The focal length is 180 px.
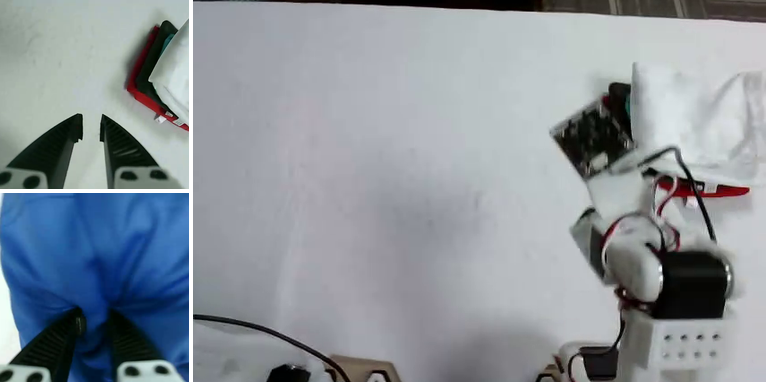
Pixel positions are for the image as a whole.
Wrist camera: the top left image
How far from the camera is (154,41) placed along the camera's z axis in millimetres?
324

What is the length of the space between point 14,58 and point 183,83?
10.34 inches

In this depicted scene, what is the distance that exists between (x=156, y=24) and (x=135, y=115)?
7.17 inches

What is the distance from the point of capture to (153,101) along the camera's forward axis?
0.307 metres

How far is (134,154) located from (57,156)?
39 millimetres

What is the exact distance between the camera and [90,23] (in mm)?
314

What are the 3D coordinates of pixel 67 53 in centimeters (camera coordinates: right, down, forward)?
(-4.6, -6.9, 29.9)

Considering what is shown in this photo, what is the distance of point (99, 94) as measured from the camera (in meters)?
0.309

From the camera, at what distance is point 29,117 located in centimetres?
27.4

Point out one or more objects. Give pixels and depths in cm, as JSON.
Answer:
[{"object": "red shirt", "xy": [133, 82], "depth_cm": 31.1}]

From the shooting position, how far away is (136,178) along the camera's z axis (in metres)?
0.075

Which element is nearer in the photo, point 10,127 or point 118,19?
point 10,127

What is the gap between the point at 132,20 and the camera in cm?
33.8

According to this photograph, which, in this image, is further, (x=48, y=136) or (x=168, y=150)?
(x=168, y=150)

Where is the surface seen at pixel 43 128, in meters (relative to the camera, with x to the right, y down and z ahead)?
(-0.080, 0.053, 0.279)

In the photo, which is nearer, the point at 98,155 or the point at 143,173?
the point at 143,173

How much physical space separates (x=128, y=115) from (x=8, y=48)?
0.749 feet

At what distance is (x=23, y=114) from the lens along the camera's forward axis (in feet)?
0.892
